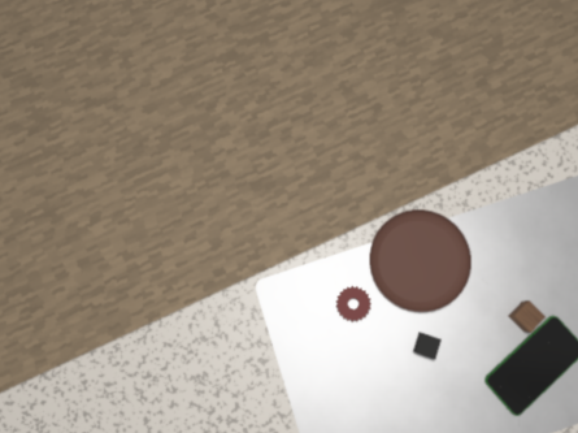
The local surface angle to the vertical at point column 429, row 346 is 90°.
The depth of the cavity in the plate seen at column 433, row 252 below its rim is 1.4 centimeters.
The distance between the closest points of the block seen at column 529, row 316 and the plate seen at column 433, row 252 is 7.4 centimeters.
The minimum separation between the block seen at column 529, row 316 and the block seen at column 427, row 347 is 10.5 centimeters.
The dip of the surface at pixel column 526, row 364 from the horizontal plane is 0°.
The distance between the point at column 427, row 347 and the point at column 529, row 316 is 14.7 centimeters.
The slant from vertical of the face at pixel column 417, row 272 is 90°.
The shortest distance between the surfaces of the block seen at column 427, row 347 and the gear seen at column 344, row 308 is 7.5 centimeters.
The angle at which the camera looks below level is 80°.
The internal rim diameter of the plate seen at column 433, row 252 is 14.5 centimeters.
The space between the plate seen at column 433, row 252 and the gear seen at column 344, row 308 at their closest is 1.4 centimeters.
